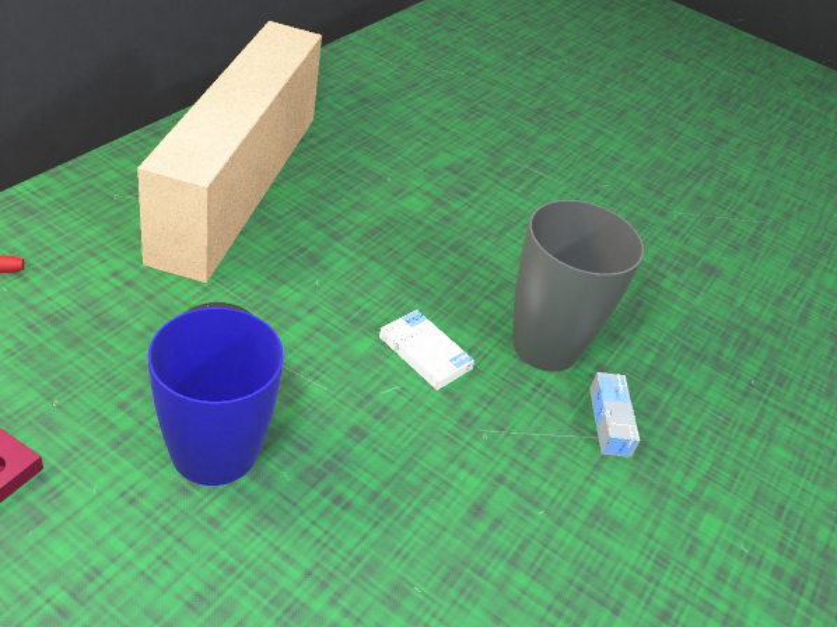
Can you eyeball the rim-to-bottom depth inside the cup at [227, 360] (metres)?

0.083 m

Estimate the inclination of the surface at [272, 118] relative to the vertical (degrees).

0 deg

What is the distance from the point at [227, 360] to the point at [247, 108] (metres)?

0.220 m

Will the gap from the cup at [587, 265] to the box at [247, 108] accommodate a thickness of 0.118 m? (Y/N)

Y

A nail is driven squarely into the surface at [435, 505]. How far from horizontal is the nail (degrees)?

90 deg

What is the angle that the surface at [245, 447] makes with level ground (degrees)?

82 deg

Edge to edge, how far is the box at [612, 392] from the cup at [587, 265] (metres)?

0.018 m

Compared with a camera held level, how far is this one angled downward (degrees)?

43 deg

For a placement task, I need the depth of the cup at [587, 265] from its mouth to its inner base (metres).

0.102 m

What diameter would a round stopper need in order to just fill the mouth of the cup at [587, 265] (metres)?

0.075 m

